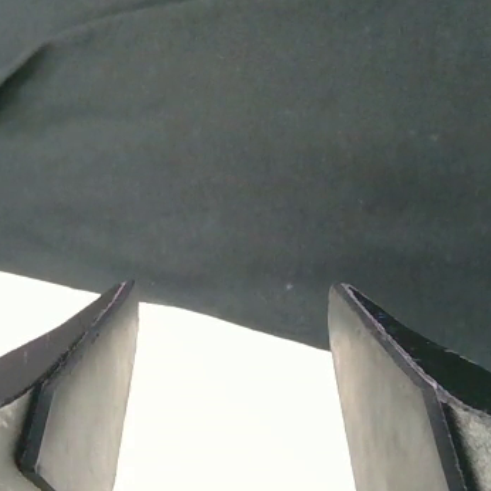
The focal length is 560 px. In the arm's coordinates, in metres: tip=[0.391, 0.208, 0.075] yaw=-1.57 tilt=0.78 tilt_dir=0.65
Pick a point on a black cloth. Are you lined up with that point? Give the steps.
Black cloth: at (243, 97)
Spot straight below the gripper: (320, 240)
Gap right in the image ≈ -0.030 m
Gap up in the image ≈ 0.049 m
Image right, in the arm's axes = (cos(yaw), sin(yaw)) = (cos(-1.57), sin(-1.57)) = (0.001, -1.000)
Image up, in the arm's axes = (-sin(yaw), cos(yaw)) = (1.000, 0.001)
Move = gap right × image right + gap up × image up = -0.030 × (0.001, -1.000) + 0.049 × (1.000, 0.001) = (0.049, 0.030) m
New position = tip + move = (0.391, 0.208) + (0.049, 0.030) = (0.440, 0.238) m
Distance to move = √(0.049² + 0.030²) = 0.057 m
Lined up (within 0.02 m)? 0.057 ≥ 0.02, so no
